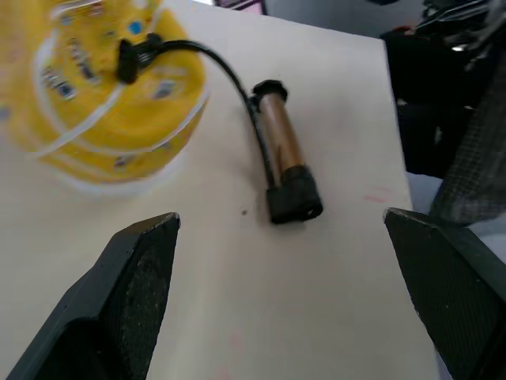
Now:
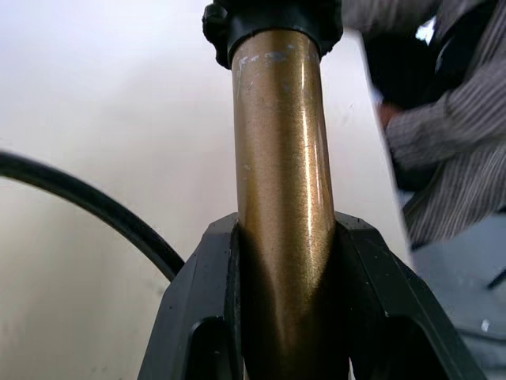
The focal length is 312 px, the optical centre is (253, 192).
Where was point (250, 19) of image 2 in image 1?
moved
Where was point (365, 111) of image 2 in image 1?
[384, 77]
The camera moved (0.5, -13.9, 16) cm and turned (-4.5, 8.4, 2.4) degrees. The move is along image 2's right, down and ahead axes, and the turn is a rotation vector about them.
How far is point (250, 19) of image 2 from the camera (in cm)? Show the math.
Same point in image 1: it moved, so can't triangulate
Depth by eye ≈ 8.3 cm
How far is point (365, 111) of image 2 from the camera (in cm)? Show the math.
Same point in image 1: (384, 77)
Lens distortion: small
Without the rotation = (384, 77) rotated by (4.5, -8.4, -2.4) degrees = (331, 50)
Shift in y = 50 − 111 = -61 px
Pixels from centre = 50 − 192 = -142 px
Depth = (focal length × move down − pixels from centre × move ahead) ÷ shift = (312 × (-13.9) − (-142) × 16) ÷ (-61) = (-4336.8 − (-2272)) ÷ (-61) = -2064.8 ÷ (-61) = 33.8 cm
